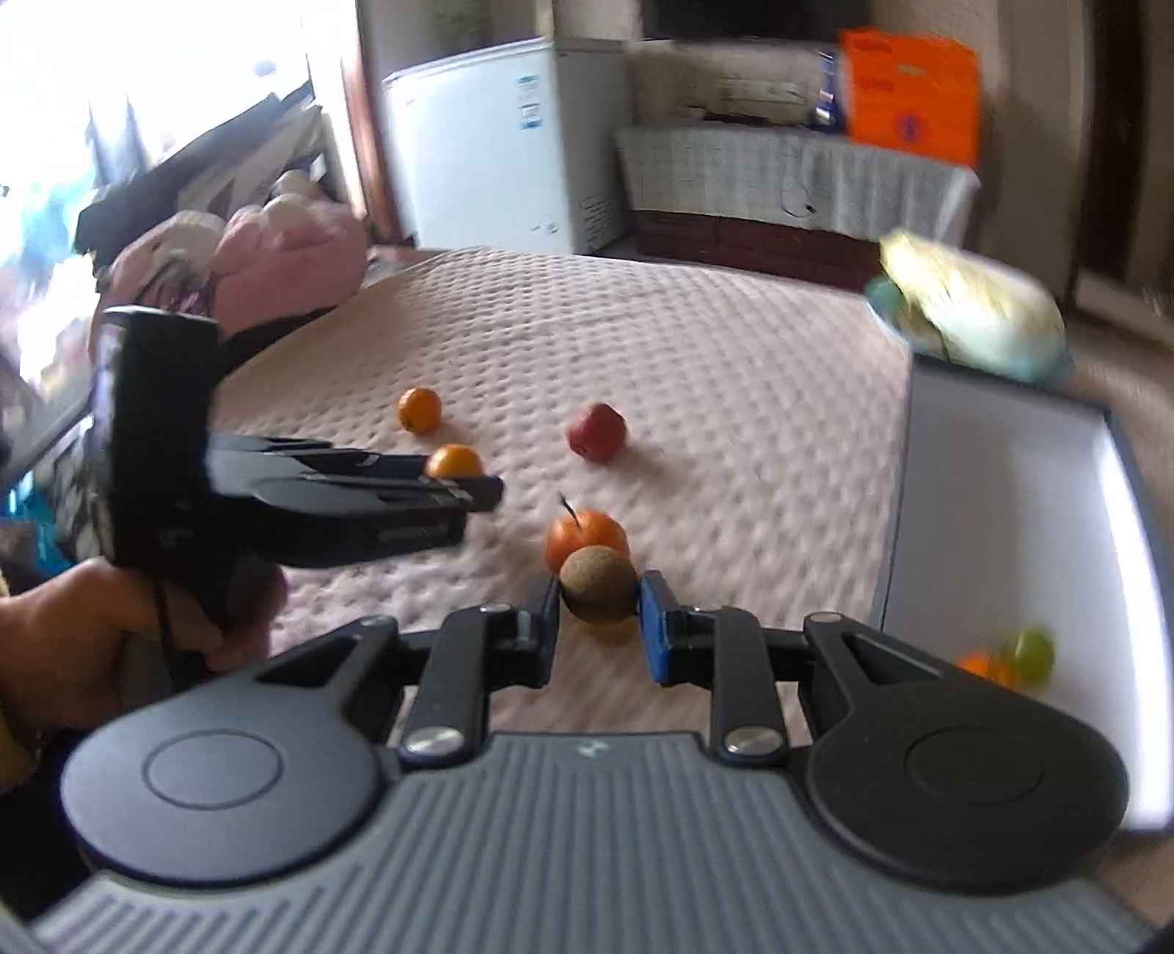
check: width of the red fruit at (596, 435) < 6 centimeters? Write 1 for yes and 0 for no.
1
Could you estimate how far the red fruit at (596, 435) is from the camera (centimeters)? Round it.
32
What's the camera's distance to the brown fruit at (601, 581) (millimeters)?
135
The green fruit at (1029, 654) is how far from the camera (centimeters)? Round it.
16
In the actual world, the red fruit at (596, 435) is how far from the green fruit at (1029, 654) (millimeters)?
258
